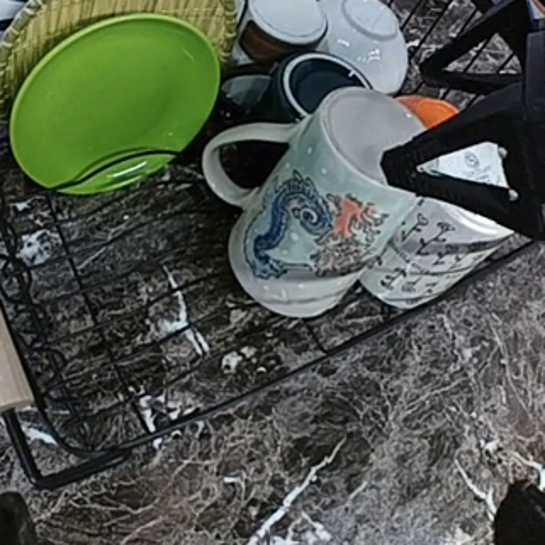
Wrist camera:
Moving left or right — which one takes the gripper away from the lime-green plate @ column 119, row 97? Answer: Right.
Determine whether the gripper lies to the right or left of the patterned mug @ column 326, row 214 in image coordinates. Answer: Left.
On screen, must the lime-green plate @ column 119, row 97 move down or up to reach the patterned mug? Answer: Down.
